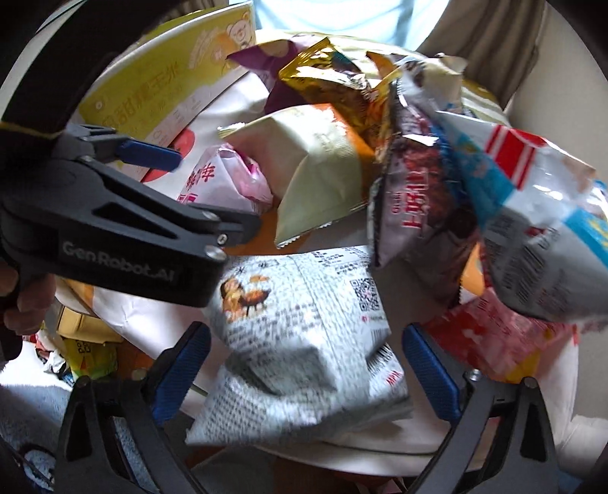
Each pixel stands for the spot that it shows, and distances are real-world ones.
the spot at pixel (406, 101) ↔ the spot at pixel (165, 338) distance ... 209 mm
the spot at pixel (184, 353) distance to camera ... 80 mm
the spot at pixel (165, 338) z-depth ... 130 mm
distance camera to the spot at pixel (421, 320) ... 135 mm
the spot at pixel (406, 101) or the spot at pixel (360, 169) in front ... the spot at pixel (406, 101)
